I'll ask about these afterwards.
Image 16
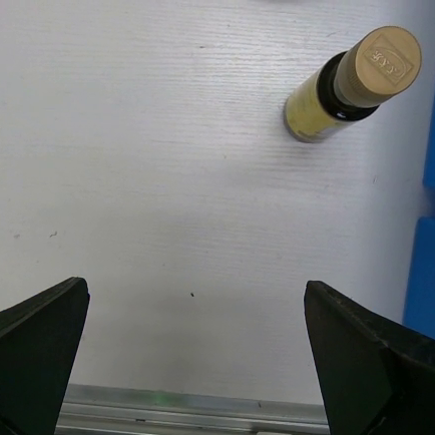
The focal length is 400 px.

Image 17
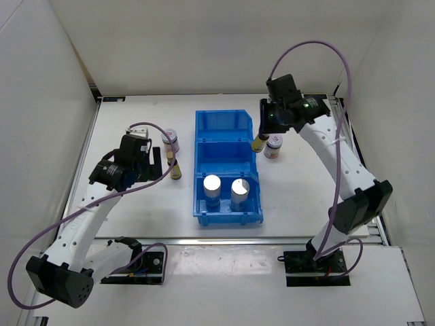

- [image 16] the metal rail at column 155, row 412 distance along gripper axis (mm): 29
